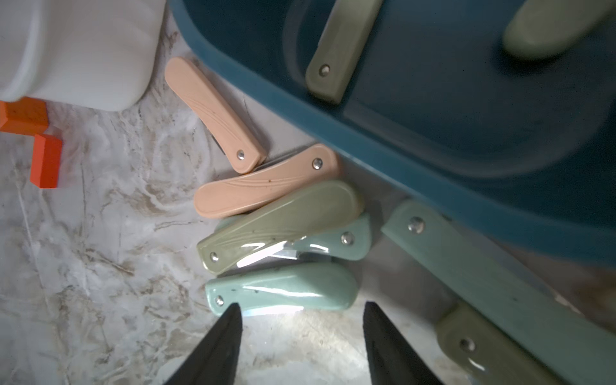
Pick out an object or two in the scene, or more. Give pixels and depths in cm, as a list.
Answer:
- mint knife [282,296]: 11.8 cm
- teal box [399,159]: 4.4 cm
- sage knife [276,226]: 10.7 cm

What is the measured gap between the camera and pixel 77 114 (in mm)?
217

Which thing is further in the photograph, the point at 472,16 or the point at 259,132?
the point at 259,132

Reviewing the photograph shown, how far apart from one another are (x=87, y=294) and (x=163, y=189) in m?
0.150

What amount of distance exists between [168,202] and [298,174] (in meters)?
0.115

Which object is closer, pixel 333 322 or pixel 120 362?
pixel 333 322

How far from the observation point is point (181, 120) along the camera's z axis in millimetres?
160

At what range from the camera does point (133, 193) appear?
183 millimetres

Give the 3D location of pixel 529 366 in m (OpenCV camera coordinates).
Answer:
(0.083, 0.060, 0.079)

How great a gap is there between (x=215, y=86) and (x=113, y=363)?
0.247m

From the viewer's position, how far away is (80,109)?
21.5 centimetres

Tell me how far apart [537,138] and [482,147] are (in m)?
0.017

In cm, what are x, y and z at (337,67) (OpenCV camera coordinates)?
(1.6, -5.5, 10.2)

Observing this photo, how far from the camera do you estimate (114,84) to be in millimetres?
148

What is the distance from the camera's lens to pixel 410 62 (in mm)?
98

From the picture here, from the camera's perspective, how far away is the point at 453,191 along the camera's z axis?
40mm

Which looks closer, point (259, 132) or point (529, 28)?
point (529, 28)

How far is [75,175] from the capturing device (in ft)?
0.722
